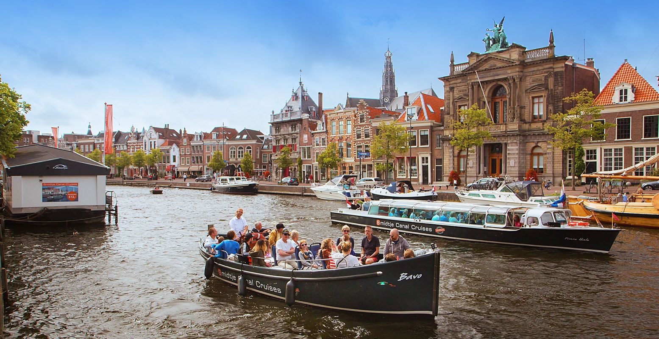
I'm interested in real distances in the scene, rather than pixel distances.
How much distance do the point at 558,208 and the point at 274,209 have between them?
24515mm

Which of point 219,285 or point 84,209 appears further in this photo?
point 84,209

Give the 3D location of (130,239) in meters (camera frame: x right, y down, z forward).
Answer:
(-11.27, 3.95, 25.59)

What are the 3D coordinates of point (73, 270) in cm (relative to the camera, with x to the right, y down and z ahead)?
(-1030, 405, 1814)

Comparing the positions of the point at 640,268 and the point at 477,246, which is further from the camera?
the point at 477,246

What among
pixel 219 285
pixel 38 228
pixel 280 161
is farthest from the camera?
pixel 280 161

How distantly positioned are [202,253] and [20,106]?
19419 millimetres

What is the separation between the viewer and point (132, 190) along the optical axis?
71188mm

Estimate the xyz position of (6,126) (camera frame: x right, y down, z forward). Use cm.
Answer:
(-1880, -248, 2628)

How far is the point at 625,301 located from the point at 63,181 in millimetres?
29610

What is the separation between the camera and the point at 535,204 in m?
28.5

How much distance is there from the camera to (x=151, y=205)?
45.9m

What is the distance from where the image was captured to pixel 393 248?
13.5m

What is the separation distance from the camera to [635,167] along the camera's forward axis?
99.0 ft

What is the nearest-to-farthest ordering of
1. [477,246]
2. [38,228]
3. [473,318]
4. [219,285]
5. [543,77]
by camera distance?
[473,318] → [219,285] → [477,246] → [38,228] → [543,77]

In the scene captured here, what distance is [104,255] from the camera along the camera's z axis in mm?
21062

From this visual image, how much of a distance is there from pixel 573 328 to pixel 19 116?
101 ft

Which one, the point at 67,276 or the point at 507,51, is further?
the point at 507,51

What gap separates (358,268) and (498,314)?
4.41 metres

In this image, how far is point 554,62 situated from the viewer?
4778cm

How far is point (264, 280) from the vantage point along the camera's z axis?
13500 mm

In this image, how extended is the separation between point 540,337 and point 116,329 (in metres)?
10.8

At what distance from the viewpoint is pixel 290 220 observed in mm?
32188
